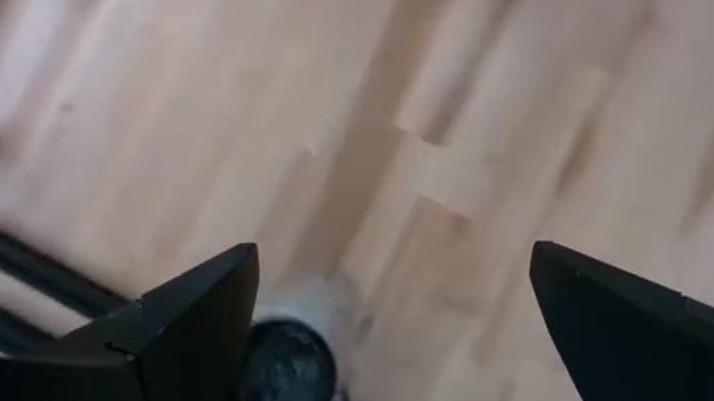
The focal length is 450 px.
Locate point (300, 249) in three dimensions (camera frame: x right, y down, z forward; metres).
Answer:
(-0.045, 0.039, 0.355)

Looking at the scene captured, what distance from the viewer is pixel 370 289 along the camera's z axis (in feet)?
1.16

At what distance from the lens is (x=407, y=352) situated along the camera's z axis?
0.35m

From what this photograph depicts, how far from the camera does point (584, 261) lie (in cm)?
9.1

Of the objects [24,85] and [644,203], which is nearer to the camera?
[644,203]

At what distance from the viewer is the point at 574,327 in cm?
9.0

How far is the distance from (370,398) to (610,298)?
30.9 cm

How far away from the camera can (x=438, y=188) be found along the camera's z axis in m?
0.35

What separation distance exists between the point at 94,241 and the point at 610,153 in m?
0.42

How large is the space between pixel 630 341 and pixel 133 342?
0.08 m

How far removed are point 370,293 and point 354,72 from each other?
0.17m

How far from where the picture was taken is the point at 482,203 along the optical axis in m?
0.35

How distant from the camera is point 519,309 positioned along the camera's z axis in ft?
1.13

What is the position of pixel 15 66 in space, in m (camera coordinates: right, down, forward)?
(-0.287, -0.112, 0.367)

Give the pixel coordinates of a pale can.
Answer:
(287, 368)

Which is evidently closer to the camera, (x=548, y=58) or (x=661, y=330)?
(x=661, y=330)

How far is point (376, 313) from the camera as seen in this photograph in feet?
1.16

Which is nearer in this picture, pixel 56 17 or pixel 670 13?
pixel 670 13
